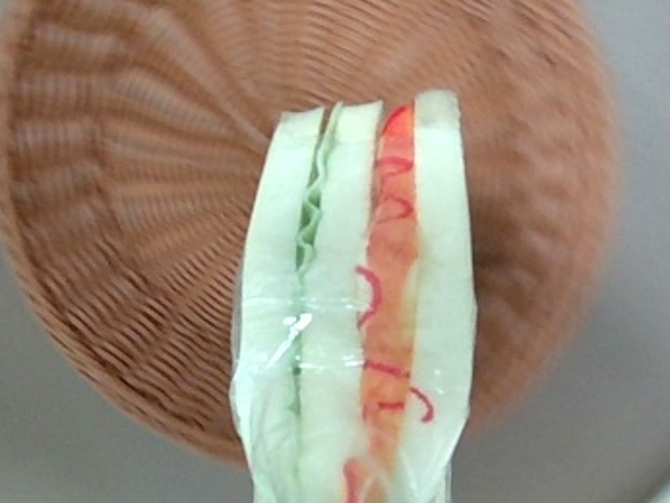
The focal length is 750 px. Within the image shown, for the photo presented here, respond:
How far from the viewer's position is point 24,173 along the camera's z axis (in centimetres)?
38.5

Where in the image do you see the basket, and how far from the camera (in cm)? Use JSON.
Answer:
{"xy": [144, 138], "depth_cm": 40.2}

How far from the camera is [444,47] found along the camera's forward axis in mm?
359

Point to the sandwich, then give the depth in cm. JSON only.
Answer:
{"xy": [357, 333], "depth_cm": 14.2}

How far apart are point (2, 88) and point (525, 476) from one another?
0.33 m

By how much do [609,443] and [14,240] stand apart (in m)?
0.33

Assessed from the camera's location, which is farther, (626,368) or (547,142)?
(626,368)

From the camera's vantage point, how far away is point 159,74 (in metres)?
0.39

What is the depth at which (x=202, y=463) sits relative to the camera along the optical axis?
0.45 meters

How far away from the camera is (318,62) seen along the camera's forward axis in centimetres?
37.7

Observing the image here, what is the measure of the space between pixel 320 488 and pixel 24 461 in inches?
15.94

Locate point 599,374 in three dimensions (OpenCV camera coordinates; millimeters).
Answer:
(141, 66, 388)

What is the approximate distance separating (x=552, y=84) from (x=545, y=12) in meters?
0.03

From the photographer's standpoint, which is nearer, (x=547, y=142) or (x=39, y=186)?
(x=547, y=142)

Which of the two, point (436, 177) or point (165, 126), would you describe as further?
point (165, 126)

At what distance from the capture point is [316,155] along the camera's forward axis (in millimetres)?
169

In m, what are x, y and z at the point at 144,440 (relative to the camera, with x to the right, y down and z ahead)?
(-0.113, 0.113, 0.454)

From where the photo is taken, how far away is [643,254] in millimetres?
371

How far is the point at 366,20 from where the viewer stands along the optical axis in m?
0.36
